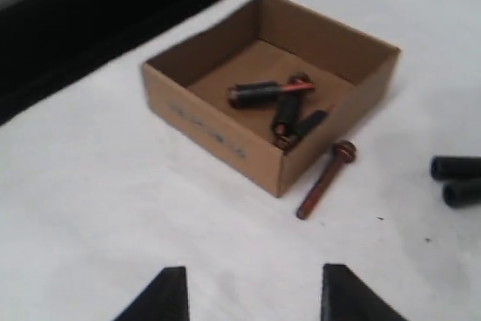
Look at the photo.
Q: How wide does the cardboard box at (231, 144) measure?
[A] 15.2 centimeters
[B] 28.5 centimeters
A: A
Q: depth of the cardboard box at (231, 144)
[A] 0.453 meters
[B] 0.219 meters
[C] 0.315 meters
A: C
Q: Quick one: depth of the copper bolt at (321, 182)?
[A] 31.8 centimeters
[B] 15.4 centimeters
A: A
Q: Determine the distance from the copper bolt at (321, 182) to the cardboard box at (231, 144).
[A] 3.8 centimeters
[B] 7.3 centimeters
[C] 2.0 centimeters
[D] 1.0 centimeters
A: B
